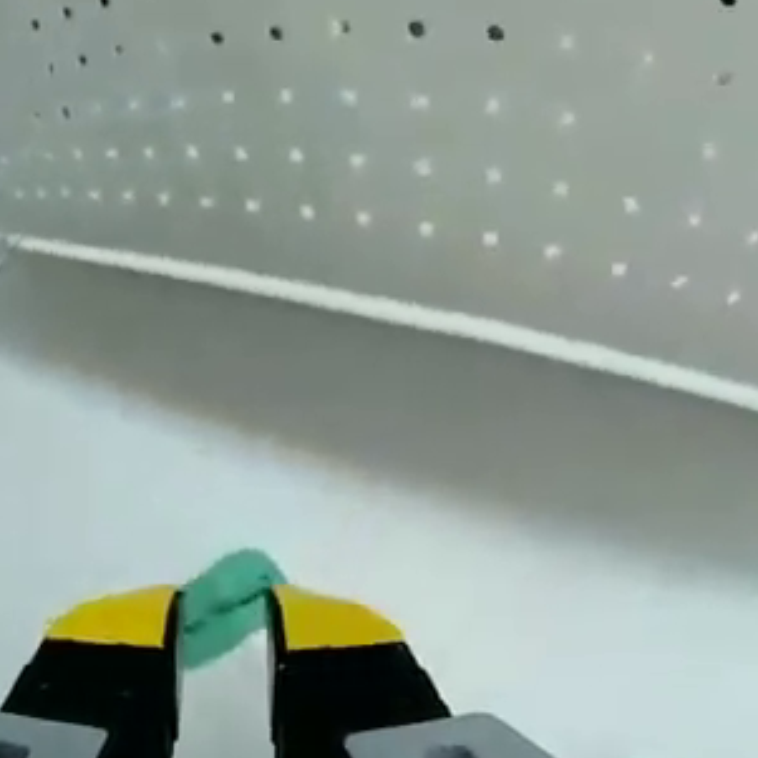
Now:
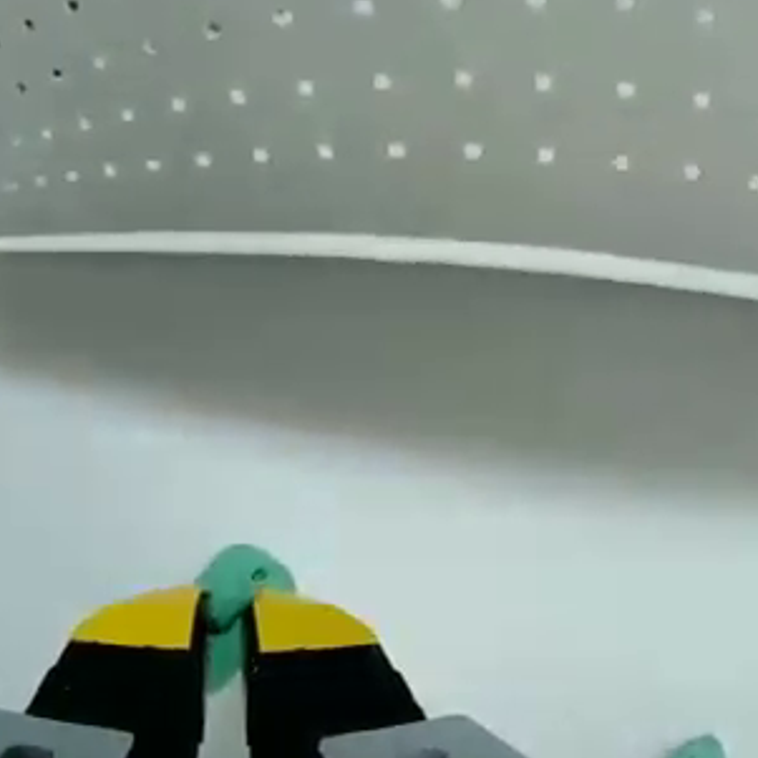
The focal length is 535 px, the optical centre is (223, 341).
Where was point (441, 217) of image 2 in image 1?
[454, 292]
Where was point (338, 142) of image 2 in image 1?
[376, 212]
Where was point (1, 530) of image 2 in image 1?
[10, 506]
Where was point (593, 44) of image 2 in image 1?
[609, 161]
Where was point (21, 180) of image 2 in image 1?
[75, 190]
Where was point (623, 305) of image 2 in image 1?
[602, 392]
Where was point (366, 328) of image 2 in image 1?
[372, 379]
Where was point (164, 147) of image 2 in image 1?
[220, 188]
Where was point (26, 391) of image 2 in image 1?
[50, 386]
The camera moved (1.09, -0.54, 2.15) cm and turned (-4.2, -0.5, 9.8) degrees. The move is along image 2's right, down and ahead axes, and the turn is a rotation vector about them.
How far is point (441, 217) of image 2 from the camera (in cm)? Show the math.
In image 1: (454, 292)
Lens distortion: too large to triangulate
Depth ≈ 17.6 cm
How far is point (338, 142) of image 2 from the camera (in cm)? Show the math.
In image 1: (376, 212)
Lens distortion: too large to triangulate
Depth ≈ 17.1 cm
